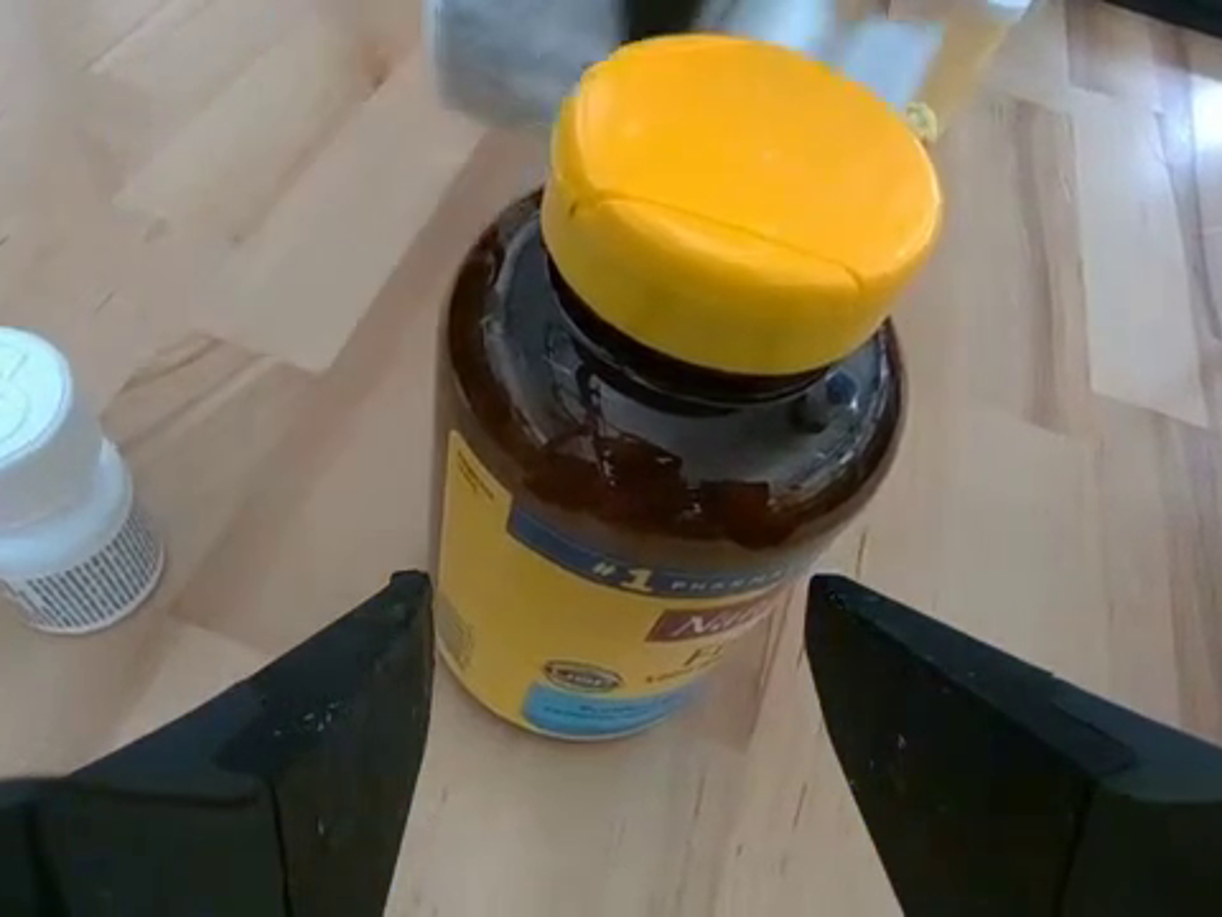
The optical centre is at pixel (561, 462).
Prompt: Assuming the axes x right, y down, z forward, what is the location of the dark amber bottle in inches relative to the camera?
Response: [0.6, -0.3, 4.2]

